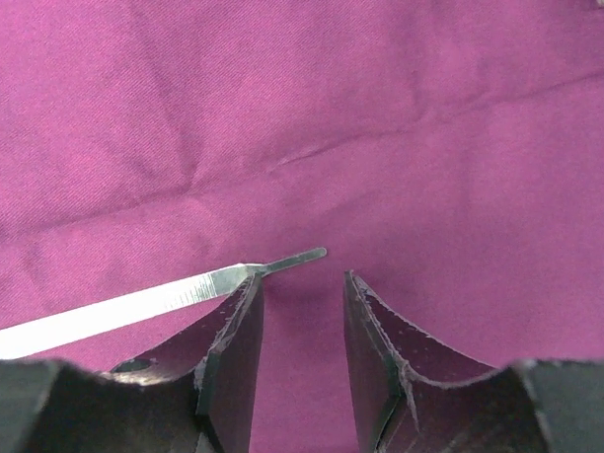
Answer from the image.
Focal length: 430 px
(1) Determine whether the thin metal instrument at pixel 48,333 is positioned to the right of the gripper in the frame.
Solution: No.
